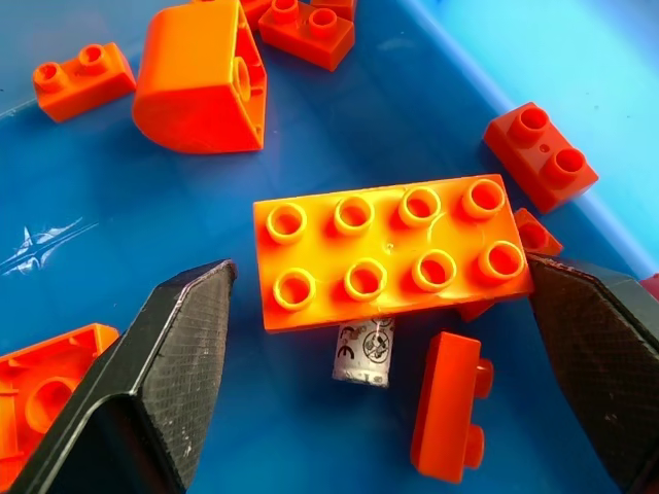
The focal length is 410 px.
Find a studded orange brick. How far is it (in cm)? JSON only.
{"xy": [388, 251], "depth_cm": 8.9}
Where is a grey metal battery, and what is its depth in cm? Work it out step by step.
Pixel: (361, 352)
Edge pixels: (336, 348), (390, 353)
Apparent size = √((390 - 336)² + (353 - 348)²) = 54 px
True size ≈ 1.3 cm
Depth = focal length · true size / apparent size = 410 · 1.3 / 54 = 9.9 cm
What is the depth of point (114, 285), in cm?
11.6
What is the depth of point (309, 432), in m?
0.099
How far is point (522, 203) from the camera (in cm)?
11.8
